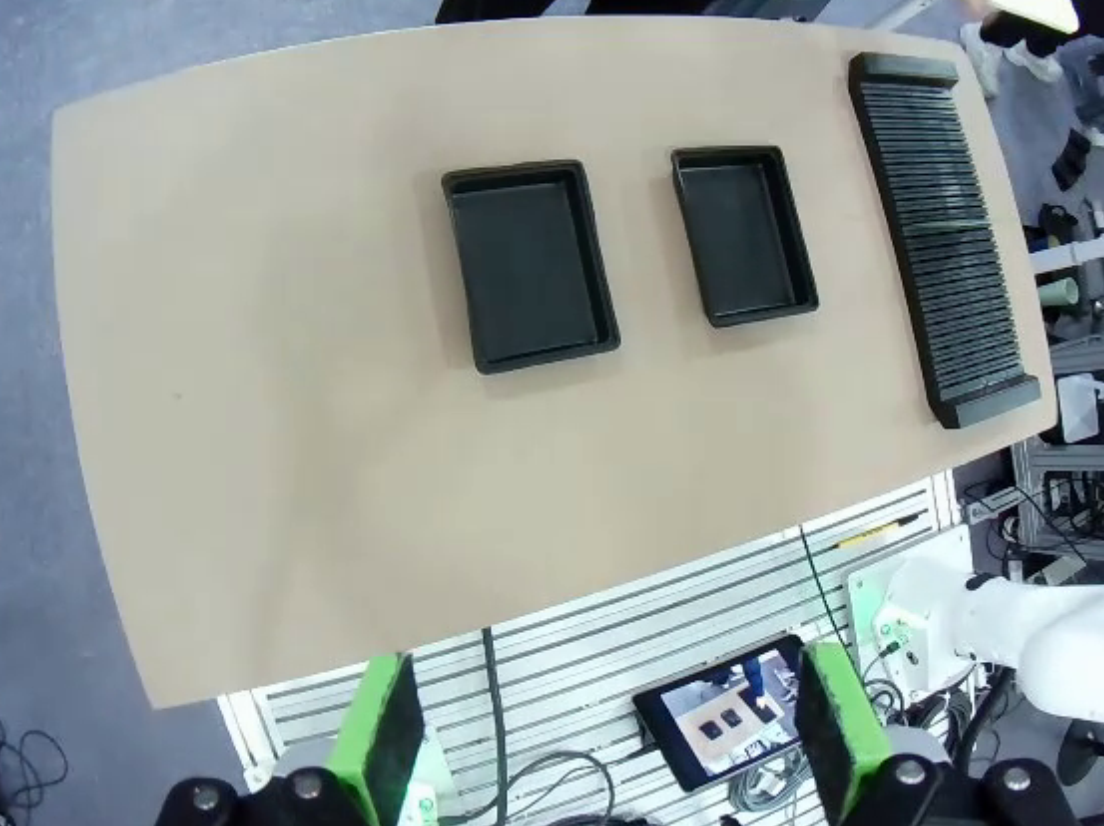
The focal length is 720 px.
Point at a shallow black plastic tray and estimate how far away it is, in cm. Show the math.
Pixel: (540, 308)
Endpoints: (463, 274), (598, 250)
Apparent size = √((598 - 463)² + (274 - 250)²) = 137 px
Physical size ≈ 13.0 cm
Distance = focal length × physical size / apparent size = 720 × 13.0 / 137 = 68.3 cm
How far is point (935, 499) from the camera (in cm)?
101.5
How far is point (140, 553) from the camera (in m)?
0.548
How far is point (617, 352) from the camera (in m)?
0.701
